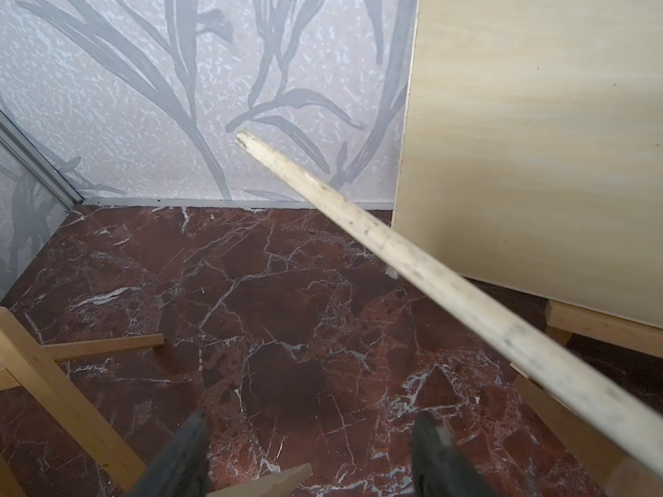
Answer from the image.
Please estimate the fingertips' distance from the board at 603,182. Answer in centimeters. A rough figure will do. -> Roughly 33cm.
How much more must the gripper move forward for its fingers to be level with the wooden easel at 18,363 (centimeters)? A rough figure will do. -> Roughly 11cm.
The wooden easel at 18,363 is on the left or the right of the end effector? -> Left.
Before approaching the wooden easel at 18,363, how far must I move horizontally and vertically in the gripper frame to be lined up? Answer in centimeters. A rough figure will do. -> 20cm left, then 9cm down.
